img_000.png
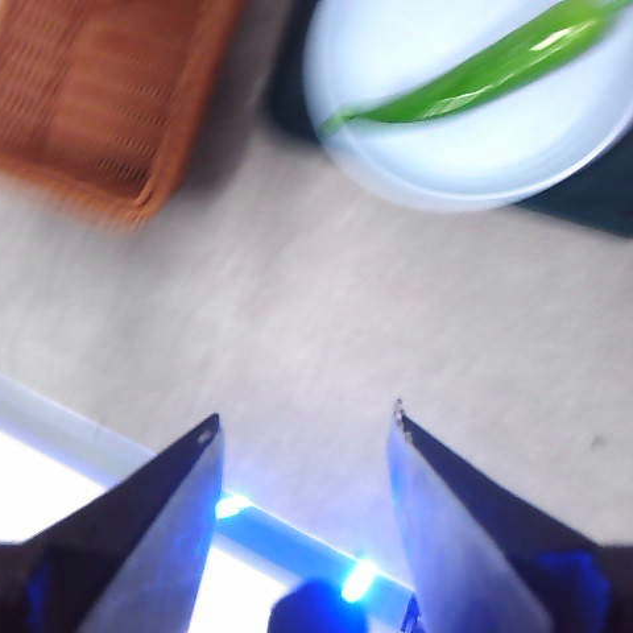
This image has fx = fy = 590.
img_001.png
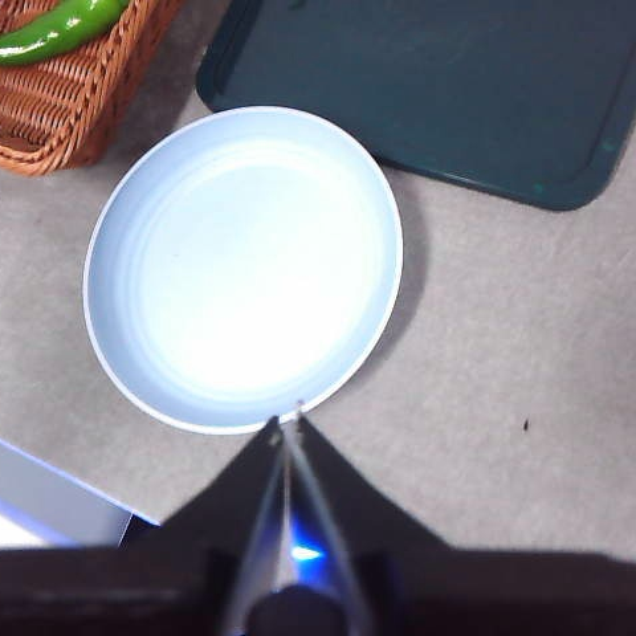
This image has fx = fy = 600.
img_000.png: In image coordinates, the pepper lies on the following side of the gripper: right.
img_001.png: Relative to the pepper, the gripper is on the right.
